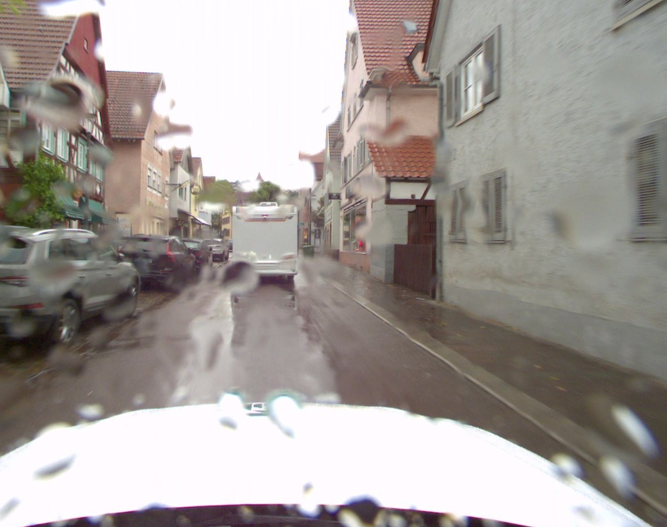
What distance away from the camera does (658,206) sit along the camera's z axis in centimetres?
525

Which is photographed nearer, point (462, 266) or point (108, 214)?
point (462, 266)

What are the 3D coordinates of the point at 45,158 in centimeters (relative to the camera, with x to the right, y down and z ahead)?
(-992, -354, 1358)

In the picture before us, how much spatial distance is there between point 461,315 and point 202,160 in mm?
43626

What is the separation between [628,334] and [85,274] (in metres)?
6.96

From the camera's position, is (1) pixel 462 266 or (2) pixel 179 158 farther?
(2) pixel 179 158

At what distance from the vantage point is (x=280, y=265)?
14.6 m

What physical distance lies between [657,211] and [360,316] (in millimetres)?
4699

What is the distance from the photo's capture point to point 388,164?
1598 centimetres

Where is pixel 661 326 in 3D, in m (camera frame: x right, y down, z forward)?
(3.28, 0.61, 5.27)

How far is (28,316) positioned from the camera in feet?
16.1

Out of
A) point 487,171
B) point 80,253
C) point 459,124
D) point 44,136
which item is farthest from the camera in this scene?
point 44,136

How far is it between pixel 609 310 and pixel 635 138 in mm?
1970

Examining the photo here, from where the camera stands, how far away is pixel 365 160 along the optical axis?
798 inches

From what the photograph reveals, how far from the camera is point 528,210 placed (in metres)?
7.45

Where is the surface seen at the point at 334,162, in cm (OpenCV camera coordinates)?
(-18, -718, 3169)

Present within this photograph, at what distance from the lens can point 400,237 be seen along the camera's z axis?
15.7 meters

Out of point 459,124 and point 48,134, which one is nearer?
point 459,124

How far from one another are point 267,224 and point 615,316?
34.1ft

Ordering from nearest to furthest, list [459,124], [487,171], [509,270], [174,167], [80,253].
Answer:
1. [80,253]
2. [509,270]
3. [487,171]
4. [459,124]
5. [174,167]

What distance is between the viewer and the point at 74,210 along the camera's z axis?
14.7 meters

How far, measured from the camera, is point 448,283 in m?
10.3

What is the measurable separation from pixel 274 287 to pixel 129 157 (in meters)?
16.4
